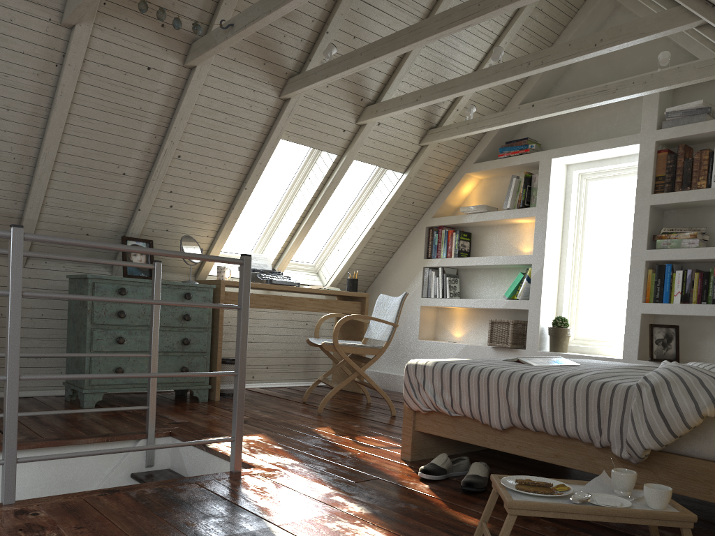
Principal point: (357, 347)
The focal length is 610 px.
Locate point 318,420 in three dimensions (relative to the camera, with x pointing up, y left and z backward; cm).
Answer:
(-42, 23, -357)

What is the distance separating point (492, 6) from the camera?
2471 millimetres

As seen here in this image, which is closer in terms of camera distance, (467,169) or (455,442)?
(455,442)

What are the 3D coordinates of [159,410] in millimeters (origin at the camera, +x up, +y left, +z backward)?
(-366, 1152, -3574)

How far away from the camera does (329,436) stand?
3.11 m

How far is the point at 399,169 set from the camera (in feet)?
14.9

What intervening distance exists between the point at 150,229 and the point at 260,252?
41.5 inches

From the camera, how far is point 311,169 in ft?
14.4

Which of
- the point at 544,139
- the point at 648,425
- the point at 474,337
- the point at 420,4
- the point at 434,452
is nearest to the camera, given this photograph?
the point at 648,425

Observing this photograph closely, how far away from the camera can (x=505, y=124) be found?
12.7 feet

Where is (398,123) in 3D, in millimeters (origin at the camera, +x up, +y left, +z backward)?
(1527, -278, -4174)

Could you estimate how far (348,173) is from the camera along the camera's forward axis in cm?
471

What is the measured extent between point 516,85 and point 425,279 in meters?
1.59

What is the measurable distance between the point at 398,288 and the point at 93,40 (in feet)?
9.92

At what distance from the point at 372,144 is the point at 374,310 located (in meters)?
1.14

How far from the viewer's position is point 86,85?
3092 mm

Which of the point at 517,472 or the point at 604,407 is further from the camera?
the point at 517,472

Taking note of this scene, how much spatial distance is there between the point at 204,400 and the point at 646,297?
9.36ft

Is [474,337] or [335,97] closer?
[335,97]

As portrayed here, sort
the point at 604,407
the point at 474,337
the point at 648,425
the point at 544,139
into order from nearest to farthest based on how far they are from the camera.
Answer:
the point at 648,425, the point at 604,407, the point at 544,139, the point at 474,337

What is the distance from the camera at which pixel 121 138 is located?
3.40 meters

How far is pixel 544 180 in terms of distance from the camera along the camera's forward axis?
424 cm

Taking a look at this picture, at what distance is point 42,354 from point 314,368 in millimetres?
2863
